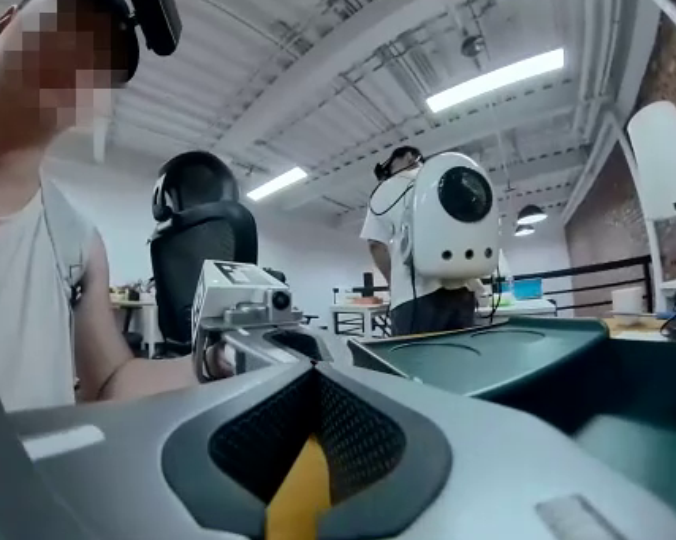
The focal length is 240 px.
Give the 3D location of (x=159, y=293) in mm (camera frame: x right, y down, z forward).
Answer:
(-561, 85, 641)

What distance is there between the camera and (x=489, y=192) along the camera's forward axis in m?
0.493

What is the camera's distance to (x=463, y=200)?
49.1 cm

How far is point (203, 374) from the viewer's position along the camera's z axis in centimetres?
17.5

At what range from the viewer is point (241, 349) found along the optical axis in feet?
0.482

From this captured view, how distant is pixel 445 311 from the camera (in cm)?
70.7

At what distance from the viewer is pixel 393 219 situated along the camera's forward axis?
91.0 centimetres

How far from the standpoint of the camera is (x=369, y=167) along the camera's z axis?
3303 mm

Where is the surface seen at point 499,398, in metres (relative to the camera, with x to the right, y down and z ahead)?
(0.139, 0.112, 0.175)

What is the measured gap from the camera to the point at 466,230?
1.641 ft

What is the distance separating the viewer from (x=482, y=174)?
1.609 feet
